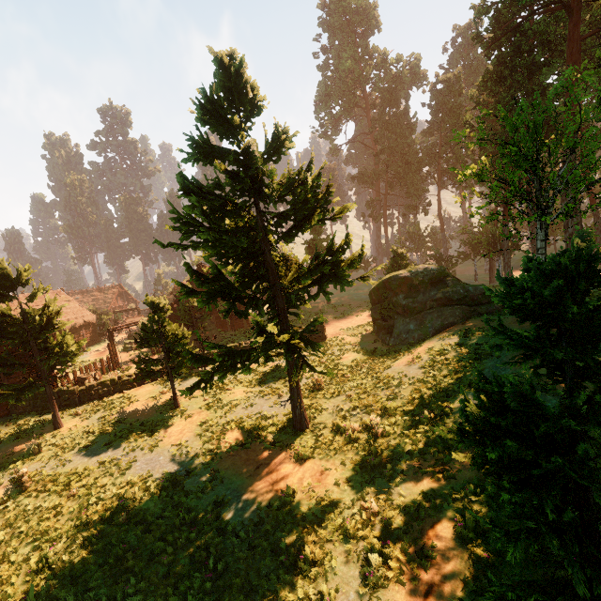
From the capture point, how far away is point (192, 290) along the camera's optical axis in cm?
1107

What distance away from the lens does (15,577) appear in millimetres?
8555

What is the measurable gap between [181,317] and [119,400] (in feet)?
32.6

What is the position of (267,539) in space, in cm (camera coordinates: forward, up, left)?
(866, -689, 96)

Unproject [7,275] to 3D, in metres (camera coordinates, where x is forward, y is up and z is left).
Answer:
(14.14, 1.17, 13.81)

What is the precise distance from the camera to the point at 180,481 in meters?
11.2

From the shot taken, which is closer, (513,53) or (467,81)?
(513,53)

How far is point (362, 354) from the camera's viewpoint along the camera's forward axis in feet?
66.3

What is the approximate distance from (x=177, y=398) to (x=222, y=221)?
34.4 feet

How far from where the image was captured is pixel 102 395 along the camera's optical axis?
19156 mm

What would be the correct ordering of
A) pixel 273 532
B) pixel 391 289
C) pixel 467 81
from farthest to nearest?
1. pixel 467 81
2. pixel 391 289
3. pixel 273 532

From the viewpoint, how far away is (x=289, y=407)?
1482cm

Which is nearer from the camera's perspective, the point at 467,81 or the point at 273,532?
the point at 273,532

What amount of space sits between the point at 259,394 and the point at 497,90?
3218cm

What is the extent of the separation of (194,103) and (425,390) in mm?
14009

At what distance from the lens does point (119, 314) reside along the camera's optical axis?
46.9 meters

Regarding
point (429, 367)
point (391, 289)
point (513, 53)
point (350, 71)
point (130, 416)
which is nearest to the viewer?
point (429, 367)

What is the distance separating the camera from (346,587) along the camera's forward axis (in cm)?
680

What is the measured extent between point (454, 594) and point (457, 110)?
5461 cm

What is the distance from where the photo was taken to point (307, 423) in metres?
13.0

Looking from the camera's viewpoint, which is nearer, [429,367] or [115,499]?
[115,499]

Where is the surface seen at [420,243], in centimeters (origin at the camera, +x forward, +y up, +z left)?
(5047, 954, -2011)

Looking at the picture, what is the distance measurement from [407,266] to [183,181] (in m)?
20.5
